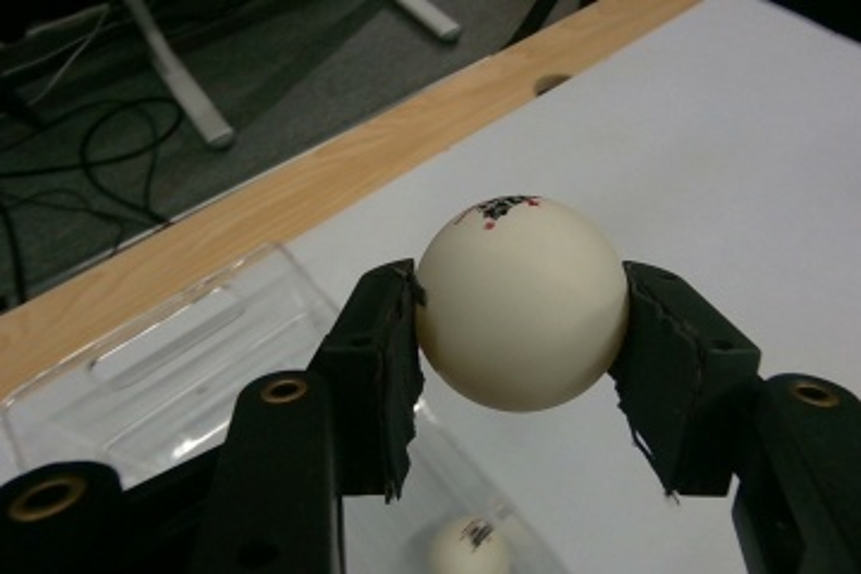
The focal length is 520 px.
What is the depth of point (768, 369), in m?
0.33
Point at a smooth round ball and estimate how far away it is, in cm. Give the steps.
Location: (467, 546)
Endpoints: (431, 545), (505, 545)
Size in the image = 505 - 431 = 74 px
Real size ≈ 3.5 cm
Distance from the camera = focal length · real size / size in the image = 520 · 3.5 / 74 = 24.6 cm
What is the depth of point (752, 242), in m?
0.39
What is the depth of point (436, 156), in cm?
43.6
